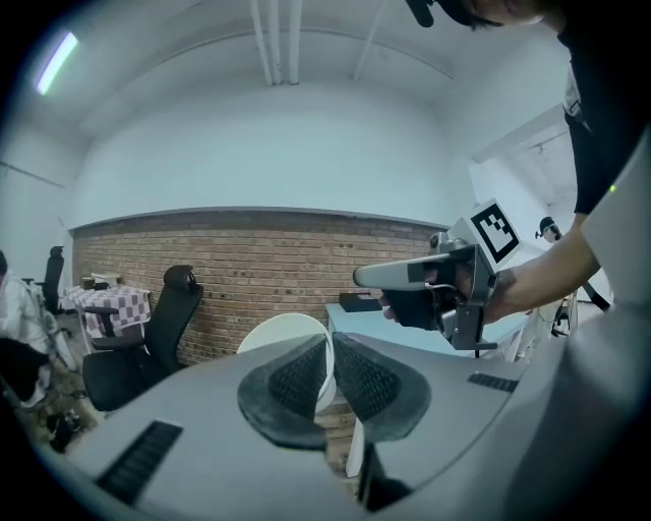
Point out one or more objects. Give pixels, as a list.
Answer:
- cup (289,331)

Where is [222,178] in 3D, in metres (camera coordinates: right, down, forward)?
(-0.745, -0.566, 0.899)

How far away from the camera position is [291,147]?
0.975m

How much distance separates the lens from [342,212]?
1047mm

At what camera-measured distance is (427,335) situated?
602 mm

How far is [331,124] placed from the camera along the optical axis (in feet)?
3.350

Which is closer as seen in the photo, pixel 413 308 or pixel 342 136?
pixel 413 308

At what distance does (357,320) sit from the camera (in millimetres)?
817

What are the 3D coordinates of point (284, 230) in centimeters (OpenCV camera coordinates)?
(-31.0, -20.0, 108.8)

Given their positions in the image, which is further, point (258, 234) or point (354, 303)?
point (258, 234)

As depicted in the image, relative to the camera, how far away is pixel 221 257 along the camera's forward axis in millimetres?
1014

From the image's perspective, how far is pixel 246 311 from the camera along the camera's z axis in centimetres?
102.9

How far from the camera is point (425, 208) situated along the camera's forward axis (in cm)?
111.9

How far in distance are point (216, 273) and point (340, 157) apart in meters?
1.271

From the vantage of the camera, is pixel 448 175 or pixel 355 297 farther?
pixel 448 175

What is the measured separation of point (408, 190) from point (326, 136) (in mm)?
779

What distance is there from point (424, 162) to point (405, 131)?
0.356m

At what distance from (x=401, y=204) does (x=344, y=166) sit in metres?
0.518
